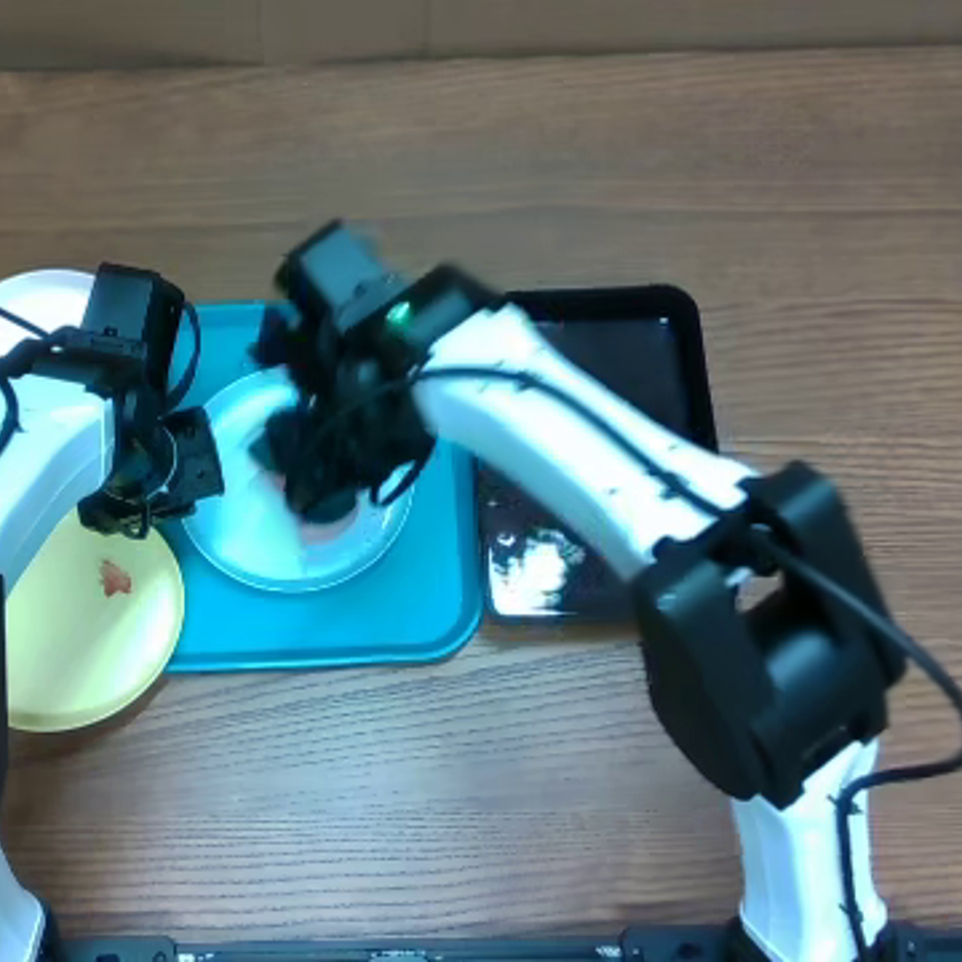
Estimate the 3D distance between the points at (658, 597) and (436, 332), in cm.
19.8
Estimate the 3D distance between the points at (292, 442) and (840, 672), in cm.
37.3
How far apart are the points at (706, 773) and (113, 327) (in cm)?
41.0
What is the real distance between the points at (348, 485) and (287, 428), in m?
0.054
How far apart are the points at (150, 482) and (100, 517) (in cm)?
6.4
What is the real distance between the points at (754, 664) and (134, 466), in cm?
39.3
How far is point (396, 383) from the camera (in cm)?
65.7
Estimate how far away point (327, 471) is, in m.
0.784
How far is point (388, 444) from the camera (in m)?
0.749
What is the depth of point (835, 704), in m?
0.510
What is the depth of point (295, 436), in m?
0.785
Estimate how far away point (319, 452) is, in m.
0.787
